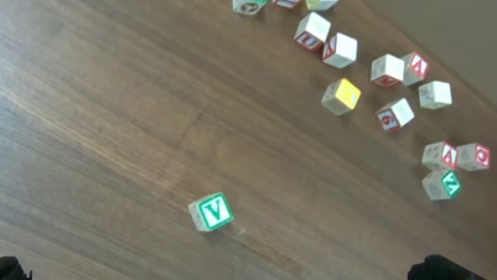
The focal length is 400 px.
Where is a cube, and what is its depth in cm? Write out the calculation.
Location: (211, 211)
Edge pixels: (194, 220), (228, 205)
Apparent span = √((228 - 194)² + (220 - 205)²) = 37 px
Real span ≈ 3.7 cm
Depth = focal length · real span / apparent span = 400 · 3.7 / 37 = 40.0 cm
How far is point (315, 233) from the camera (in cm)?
46.6
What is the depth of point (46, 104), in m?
0.385
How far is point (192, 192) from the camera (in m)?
0.421
